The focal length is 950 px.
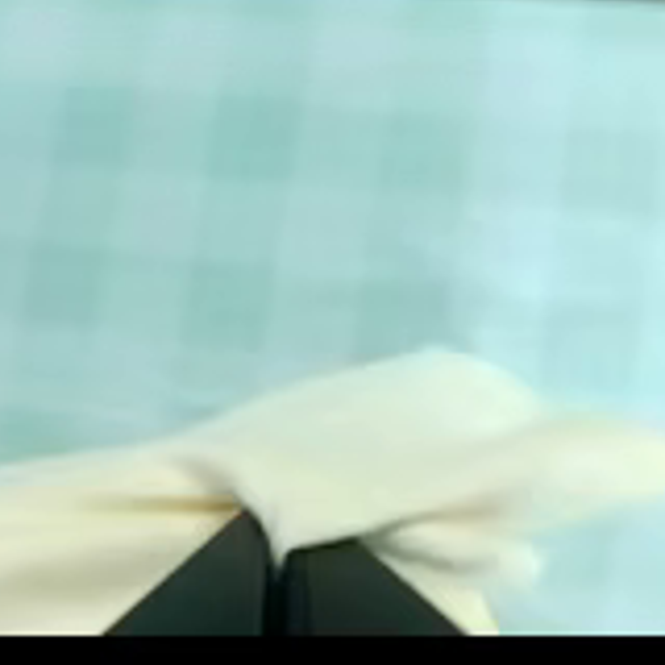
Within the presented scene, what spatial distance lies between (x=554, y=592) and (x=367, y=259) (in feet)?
0.522

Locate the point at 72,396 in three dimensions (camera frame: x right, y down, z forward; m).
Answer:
(-0.118, 0.029, 0.425)

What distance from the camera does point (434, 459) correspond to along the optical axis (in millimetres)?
402

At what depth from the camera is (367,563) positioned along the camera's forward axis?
0.159 metres

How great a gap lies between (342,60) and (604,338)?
170mm

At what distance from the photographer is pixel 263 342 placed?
42.2 cm

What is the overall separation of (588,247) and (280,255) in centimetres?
13.2

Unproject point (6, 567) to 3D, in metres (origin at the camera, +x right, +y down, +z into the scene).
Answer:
(-0.141, 0.102, 0.403)

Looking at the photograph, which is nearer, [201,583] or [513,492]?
[201,583]

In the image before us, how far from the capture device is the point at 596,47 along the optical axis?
1.397ft

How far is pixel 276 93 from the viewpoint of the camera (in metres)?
0.437

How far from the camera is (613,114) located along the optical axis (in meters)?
0.424

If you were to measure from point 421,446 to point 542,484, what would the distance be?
0.167 ft

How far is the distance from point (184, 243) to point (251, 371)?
0.220ft

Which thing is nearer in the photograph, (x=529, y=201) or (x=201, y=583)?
(x=201, y=583)

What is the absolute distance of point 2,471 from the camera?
1.401 feet

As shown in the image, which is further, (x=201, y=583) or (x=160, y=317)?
(x=160, y=317)

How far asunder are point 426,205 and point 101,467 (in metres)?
0.185

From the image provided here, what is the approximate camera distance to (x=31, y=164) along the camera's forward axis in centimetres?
44.3

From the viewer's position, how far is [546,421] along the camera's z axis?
405mm

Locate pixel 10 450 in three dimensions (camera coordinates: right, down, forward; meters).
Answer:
(-0.146, 0.054, 0.424)
